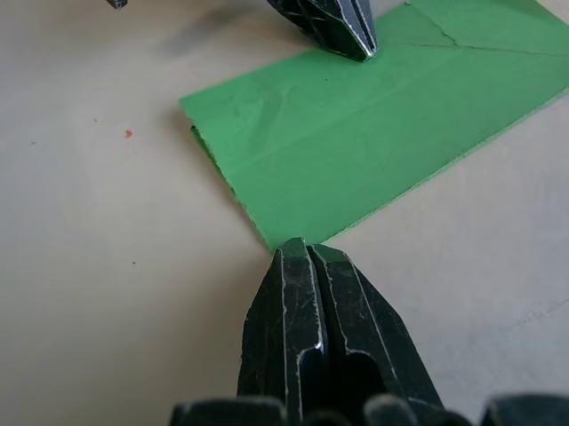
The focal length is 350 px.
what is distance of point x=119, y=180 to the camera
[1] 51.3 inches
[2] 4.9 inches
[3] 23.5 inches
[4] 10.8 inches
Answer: [2] 4.9 inches
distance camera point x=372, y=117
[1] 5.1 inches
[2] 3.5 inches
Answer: [1] 5.1 inches
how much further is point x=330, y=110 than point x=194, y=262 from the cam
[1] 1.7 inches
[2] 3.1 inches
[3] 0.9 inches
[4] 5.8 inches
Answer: [3] 0.9 inches
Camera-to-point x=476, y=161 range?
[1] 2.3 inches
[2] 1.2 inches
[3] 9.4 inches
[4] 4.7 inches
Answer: [4] 4.7 inches
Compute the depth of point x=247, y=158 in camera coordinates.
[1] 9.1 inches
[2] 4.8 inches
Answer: [2] 4.8 inches
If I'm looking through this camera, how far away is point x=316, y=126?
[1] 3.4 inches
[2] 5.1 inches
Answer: [2] 5.1 inches
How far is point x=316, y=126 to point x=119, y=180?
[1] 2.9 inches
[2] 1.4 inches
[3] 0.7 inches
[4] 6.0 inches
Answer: [1] 2.9 inches
